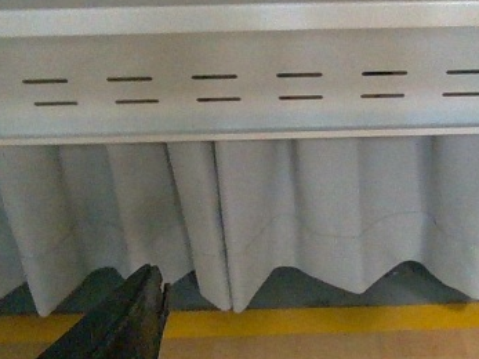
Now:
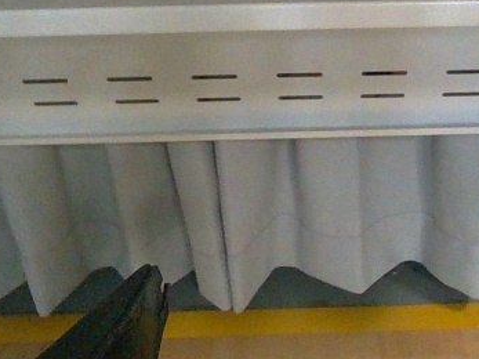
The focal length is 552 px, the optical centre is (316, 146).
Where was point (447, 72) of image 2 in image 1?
[448, 72]
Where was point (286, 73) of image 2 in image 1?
[286, 73]
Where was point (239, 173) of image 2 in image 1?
[239, 173]
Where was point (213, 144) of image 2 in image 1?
[213, 144]
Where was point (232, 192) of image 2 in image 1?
[232, 192]
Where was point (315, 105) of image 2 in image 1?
[315, 105]
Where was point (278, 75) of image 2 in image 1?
[278, 75]
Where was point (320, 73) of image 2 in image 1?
[321, 73]
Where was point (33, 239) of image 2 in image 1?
[33, 239]
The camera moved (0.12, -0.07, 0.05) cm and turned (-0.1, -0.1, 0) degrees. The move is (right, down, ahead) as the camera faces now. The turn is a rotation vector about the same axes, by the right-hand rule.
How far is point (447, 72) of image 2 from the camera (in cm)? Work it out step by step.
Same point in image 1: (448, 72)
Lens distortion: small
Without the rotation = (448, 72) rotated by (0.1, 0.1, 0) degrees = (449, 71)
Parallax in x = 449 - 447 = 2 px, too small to triangulate
Depth ≈ 53.6 cm
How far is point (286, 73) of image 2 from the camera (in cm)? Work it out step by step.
Same point in image 1: (286, 73)
Lens distortion: small
Without the rotation = (286, 73) rotated by (0.1, 0.1, 0) degrees = (287, 72)
Parallax in x = 287 - 286 = 1 px, too small to triangulate
Depth ≈ 52.7 cm
